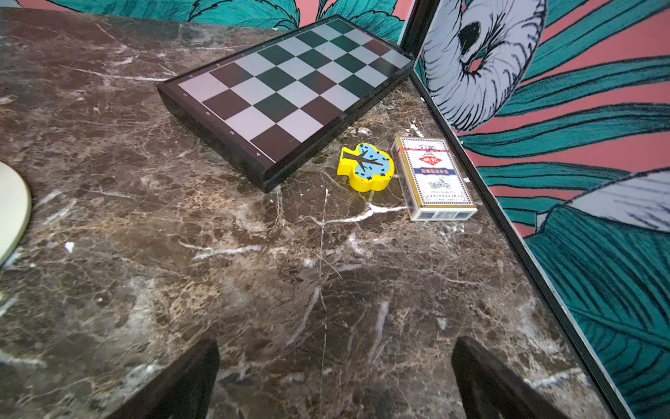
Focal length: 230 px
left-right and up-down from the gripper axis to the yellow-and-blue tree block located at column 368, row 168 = 3.4 cm to the right, 2.4 cm up
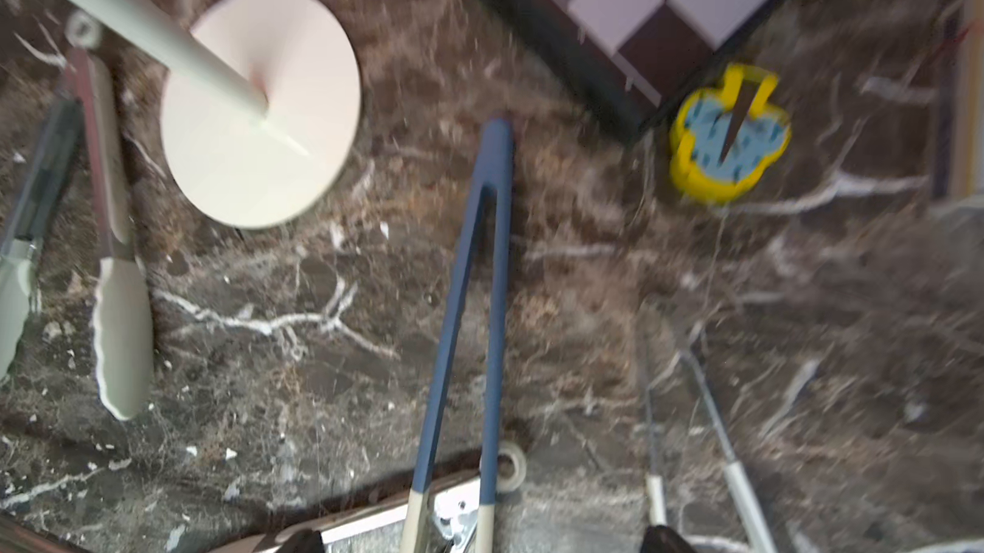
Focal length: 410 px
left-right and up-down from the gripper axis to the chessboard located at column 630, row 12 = 7.0 cm to the right, 12.1 cm up
